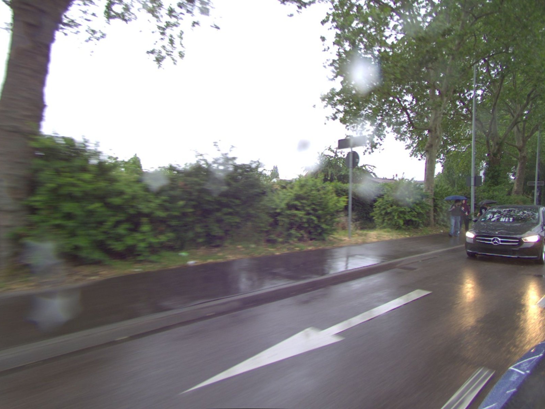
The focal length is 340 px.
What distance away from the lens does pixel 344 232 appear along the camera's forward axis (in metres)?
12.4

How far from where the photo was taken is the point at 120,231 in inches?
240

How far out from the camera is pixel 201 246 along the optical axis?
312 inches

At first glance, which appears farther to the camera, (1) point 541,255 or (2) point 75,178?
(1) point 541,255

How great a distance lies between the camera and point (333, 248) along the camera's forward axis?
1019cm

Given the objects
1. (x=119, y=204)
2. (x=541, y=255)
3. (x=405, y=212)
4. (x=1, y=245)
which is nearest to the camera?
(x=1, y=245)

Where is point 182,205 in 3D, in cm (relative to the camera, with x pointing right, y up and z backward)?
(-216, -2, -799)

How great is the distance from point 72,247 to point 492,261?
10.1 meters

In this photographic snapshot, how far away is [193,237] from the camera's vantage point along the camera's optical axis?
25.7 ft

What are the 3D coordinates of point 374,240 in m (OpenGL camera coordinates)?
(3.54, -1.21, -12.14)

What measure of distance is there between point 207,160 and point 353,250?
4.73 meters

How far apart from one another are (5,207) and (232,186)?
477cm

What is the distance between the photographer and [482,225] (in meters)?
10.1

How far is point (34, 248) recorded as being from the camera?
17.3ft

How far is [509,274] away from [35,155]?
1118 centimetres

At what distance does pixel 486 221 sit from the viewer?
10.5 metres

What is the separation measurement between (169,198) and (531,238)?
9.29m

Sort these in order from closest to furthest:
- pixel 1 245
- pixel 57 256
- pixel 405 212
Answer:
pixel 1 245
pixel 57 256
pixel 405 212

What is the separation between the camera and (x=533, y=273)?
26.0 feet

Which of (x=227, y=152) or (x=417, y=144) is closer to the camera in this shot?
(x=227, y=152)

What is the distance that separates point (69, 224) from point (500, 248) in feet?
33.5

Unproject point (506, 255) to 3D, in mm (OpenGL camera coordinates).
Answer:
(6226, -1319, -9510)
